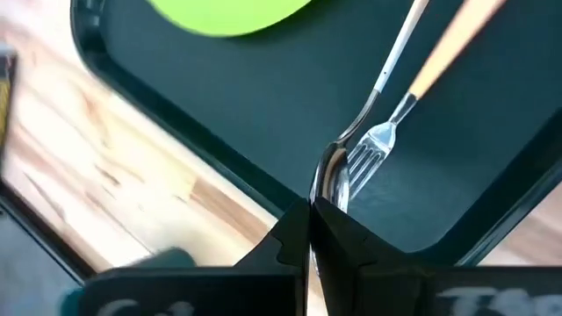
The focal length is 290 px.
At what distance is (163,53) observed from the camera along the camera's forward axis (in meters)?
0.296

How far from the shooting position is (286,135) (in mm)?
253

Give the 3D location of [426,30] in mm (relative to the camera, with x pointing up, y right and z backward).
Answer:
(92, 101, -200)

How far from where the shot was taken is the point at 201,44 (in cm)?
27.6

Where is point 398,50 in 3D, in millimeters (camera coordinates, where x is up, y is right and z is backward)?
(81, 84, -209)

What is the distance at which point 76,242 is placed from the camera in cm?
40.0

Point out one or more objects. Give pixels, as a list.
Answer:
- spoon (332, 175)

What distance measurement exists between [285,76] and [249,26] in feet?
0.162

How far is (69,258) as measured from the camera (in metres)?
0.399

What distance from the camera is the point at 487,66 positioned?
0.188 meters

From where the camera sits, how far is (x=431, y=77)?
0.197 metres

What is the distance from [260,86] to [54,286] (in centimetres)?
43.0

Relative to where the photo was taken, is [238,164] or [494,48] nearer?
[494,48]

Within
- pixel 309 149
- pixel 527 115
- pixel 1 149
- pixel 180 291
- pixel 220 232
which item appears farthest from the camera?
pixel 1 149

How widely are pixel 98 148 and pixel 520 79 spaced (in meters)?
0.426

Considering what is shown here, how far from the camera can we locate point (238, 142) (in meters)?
0.273

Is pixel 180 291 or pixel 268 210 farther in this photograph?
pixel 268 210

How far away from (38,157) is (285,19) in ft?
1.356
